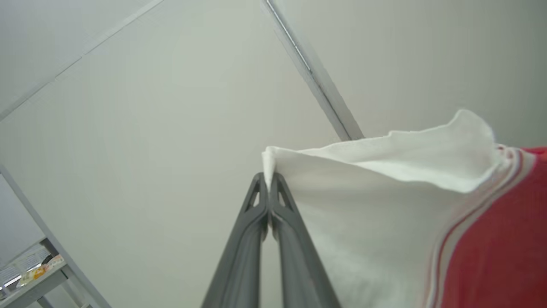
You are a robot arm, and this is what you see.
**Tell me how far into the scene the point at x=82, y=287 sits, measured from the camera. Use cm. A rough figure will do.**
66

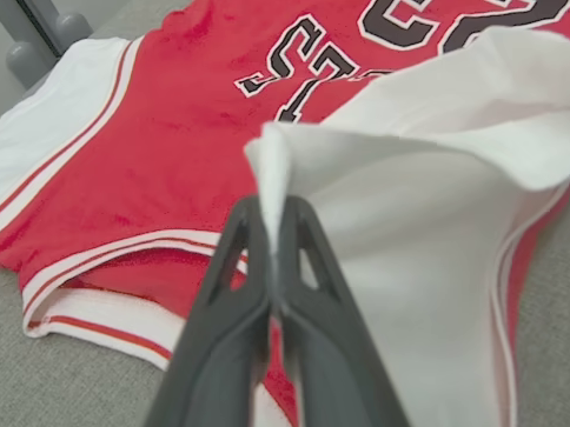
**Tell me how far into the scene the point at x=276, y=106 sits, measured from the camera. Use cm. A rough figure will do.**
29

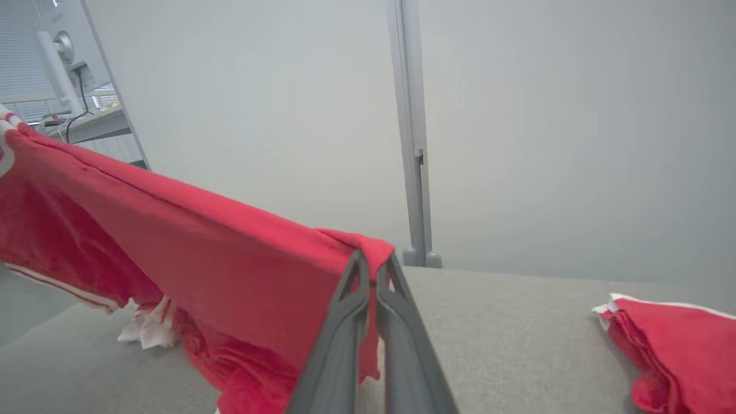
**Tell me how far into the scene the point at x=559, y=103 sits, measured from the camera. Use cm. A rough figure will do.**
51

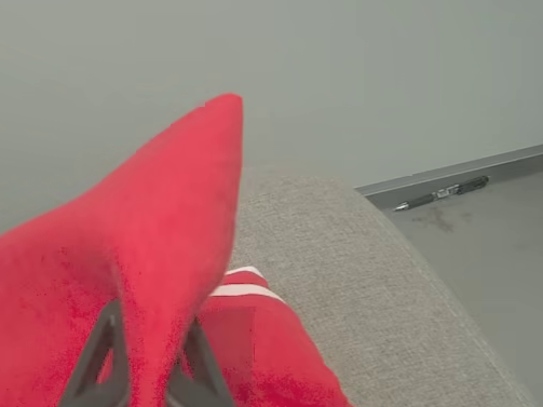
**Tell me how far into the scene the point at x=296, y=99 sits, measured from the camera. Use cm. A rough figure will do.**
63

